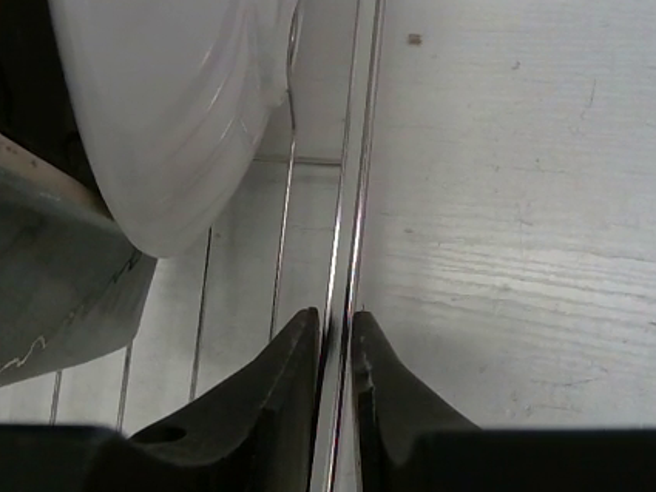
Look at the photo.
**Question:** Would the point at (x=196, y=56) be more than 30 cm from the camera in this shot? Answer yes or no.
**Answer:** no

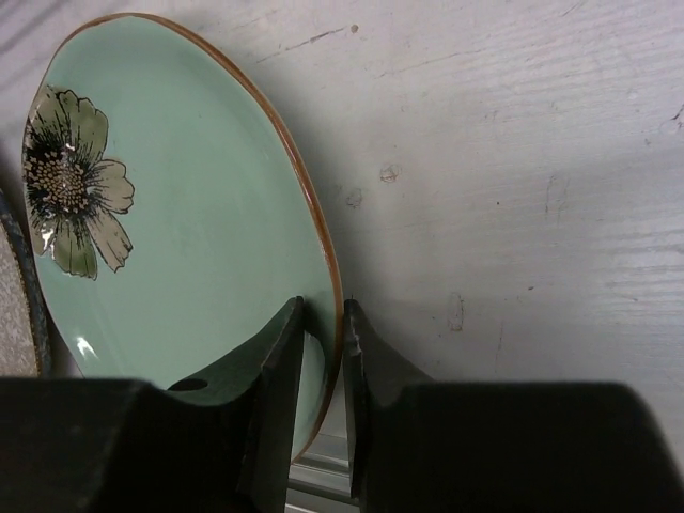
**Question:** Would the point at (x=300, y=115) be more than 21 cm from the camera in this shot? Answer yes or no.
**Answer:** no

